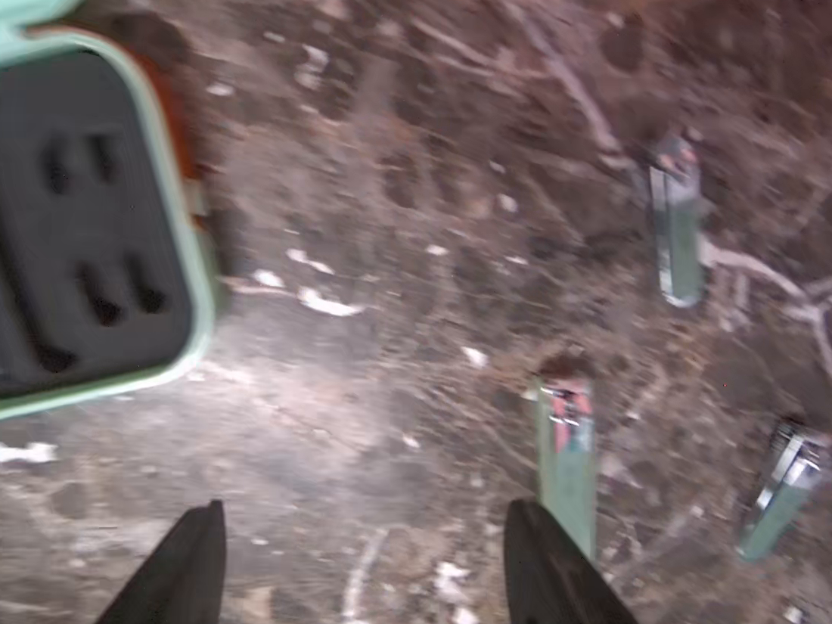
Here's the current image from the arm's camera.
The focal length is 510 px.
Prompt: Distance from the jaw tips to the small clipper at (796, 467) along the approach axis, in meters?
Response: 0.080 meters

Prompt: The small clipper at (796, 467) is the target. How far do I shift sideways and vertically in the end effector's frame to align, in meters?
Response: 0.170 meters to the right / 0.075 meters down

